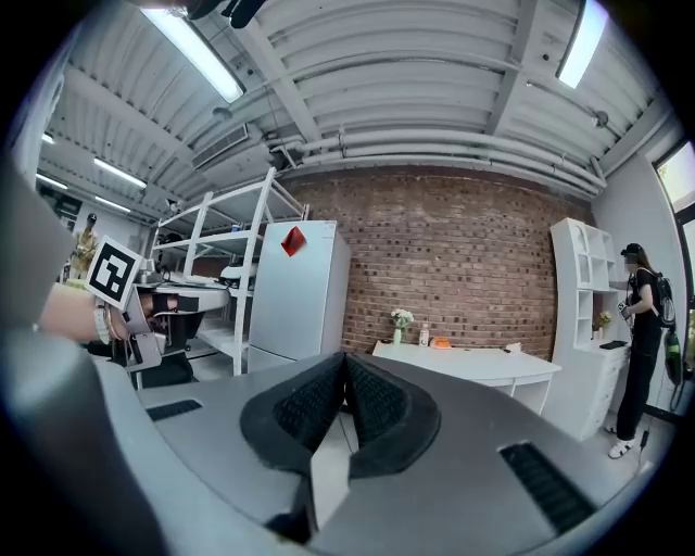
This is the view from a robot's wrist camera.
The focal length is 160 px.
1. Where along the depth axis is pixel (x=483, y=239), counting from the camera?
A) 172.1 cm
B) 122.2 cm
B)
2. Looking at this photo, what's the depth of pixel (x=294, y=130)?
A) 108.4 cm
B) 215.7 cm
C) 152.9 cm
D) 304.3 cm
C)
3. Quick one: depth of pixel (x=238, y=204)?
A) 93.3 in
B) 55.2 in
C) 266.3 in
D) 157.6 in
B)
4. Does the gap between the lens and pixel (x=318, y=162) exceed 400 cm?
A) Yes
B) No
B)
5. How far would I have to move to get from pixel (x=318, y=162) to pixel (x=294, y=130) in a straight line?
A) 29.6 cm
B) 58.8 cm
B)
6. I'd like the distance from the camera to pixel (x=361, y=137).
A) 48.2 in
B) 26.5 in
A)
